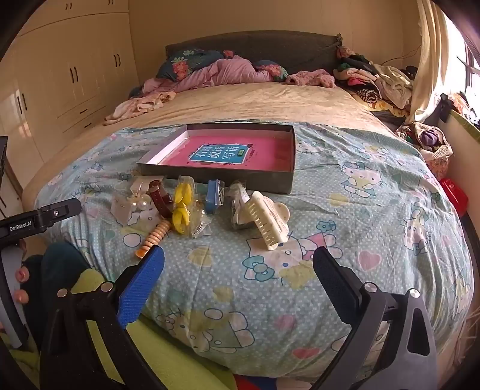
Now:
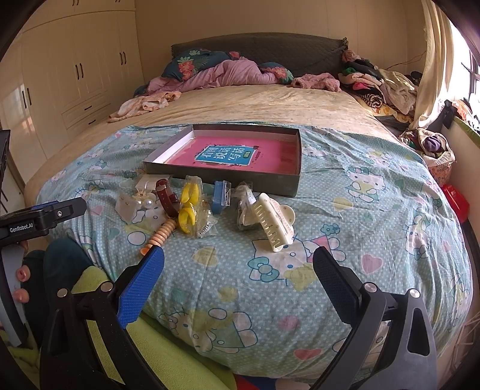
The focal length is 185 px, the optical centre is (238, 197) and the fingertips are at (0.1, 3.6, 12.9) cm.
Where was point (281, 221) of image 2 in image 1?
[275, 219]
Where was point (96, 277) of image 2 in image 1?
[93, 279]
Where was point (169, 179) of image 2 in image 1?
[163, 180]
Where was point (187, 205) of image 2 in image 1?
[181, 205]
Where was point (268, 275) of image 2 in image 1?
[263, 274]
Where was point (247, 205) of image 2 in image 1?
[241, 204]
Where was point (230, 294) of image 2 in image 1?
[225, 294]
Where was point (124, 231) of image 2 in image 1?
[119, 233]
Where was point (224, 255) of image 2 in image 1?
[219, 255]
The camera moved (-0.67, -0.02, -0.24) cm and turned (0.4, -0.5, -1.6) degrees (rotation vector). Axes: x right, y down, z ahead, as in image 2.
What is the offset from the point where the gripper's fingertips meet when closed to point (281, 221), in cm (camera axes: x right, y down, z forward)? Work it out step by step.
Same point in image 1: (275, 219)
Lens distortion: small
With the camera's turn undone = (275, 219) rotated by (-0.4, 0.5, 1.6) degrees = (276, 221)
Parallax in x = 276 - 281 = -5 px, too small to triangulate
Estimated depth: about 22.8 cm
Right of the camera: about 5.5 cm
Down from the camera: about 3.1 cm
From the fingertips = (right, down, depth) - fingertips = (5.5, 3.1, 22.8) - (0.1, 3.6, 12.9) = (5.4, -0.5, 9.9) cm
Would the fingertips close on that exact spot? no
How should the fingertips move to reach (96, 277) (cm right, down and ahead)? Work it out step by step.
Same point in image 1: (93, 279)
Lens distortion: too large to triangulate
Estimated depth: about 19.1 cm
Right of the camera: about -20.9 cm
Down from the camera: about 11.8 cm
From the fingertips = (right, down, depth) - fingertips = (-20.9, 11.8, 19.1) - (0.1, 3.6, 12.9) = (-21.0, 8.2, 6.2) cm
Would the fingertips close on that exact spot? no
